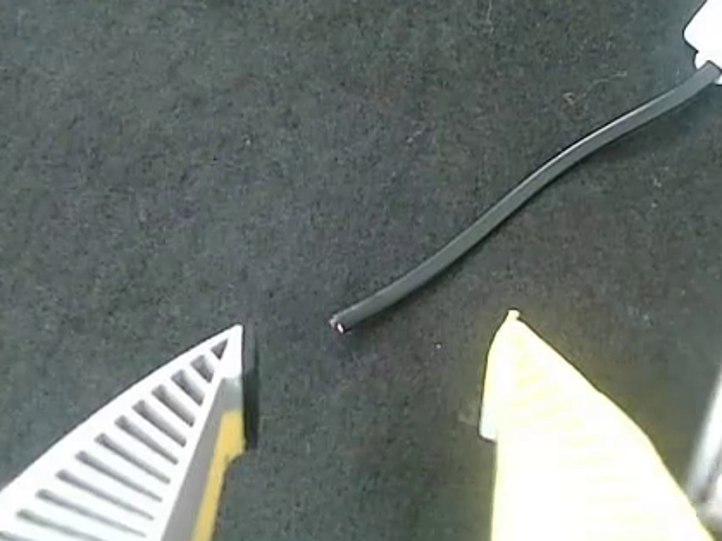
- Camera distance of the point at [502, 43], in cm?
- I'd estimate 22.4 cm.
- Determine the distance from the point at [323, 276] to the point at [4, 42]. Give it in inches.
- Best guess: 4.4 in.
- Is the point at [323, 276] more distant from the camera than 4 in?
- yes
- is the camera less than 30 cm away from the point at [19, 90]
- yes
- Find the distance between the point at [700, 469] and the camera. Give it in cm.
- About 19.2 cm.
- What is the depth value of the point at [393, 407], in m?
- Estimated at 0.191 m.
